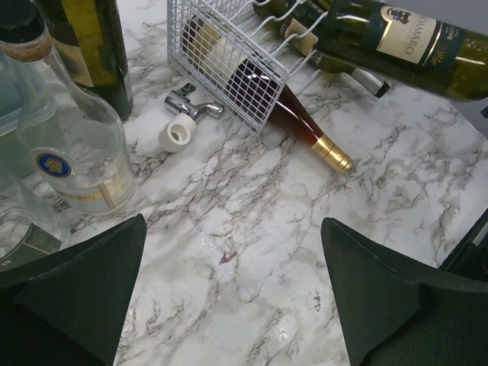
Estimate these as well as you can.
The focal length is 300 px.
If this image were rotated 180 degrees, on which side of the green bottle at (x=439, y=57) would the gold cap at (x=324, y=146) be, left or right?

Right.

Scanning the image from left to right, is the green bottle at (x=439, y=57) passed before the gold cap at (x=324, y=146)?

No.

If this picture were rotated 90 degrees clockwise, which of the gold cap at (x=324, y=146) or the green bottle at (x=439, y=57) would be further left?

The gold cap.

